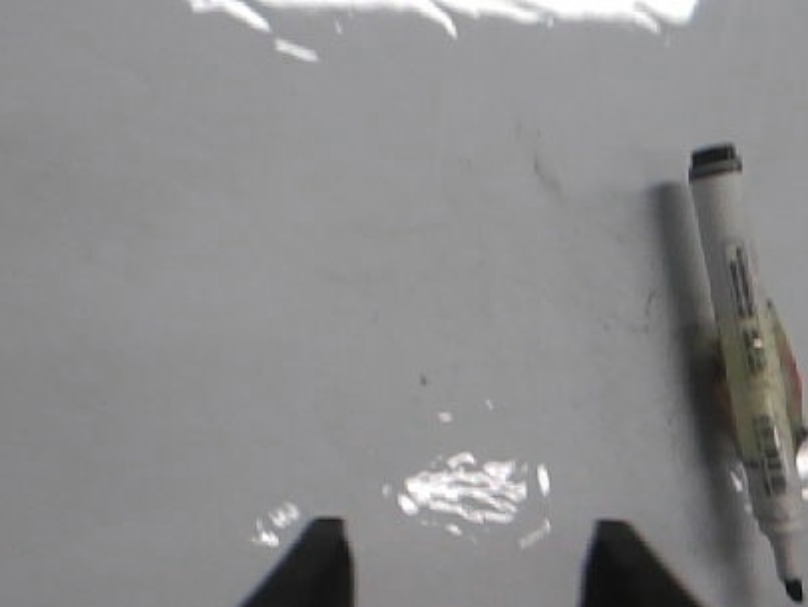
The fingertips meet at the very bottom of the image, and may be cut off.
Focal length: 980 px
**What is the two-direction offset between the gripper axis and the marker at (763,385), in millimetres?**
Right: 85 millimetres and down: 47 millimetres.

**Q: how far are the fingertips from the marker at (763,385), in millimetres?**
184 millimetres.

